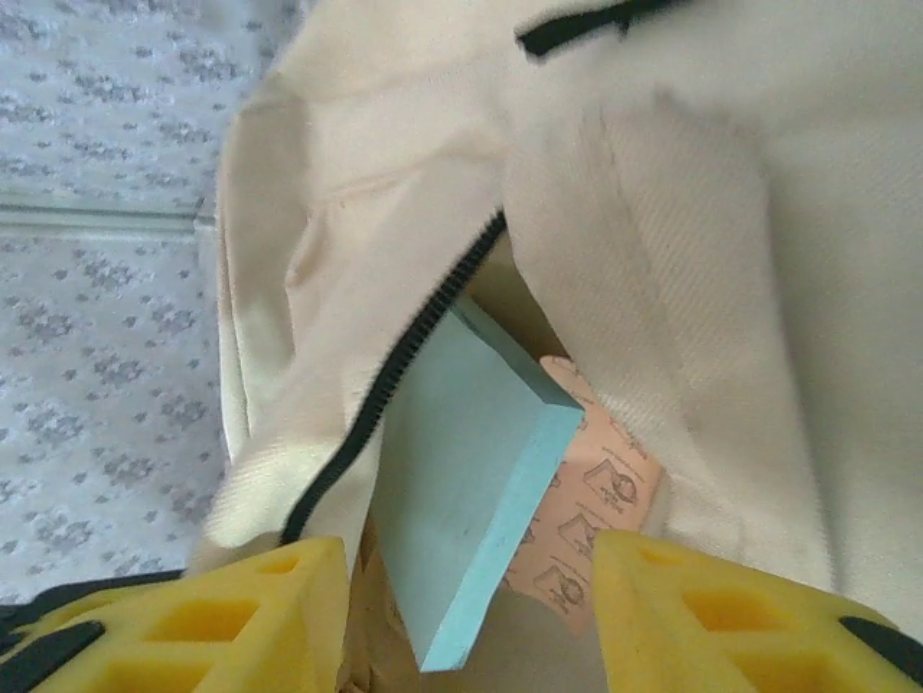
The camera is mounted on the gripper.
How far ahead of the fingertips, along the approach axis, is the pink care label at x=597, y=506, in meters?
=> 0.051 meters along the approach axis.
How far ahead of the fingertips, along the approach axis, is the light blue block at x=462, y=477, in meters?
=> 0.040 meters along the approach axis.
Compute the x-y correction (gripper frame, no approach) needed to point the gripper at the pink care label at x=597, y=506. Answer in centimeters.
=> Shift 3.6 centimeters to the right and 3.2 centimeters down.
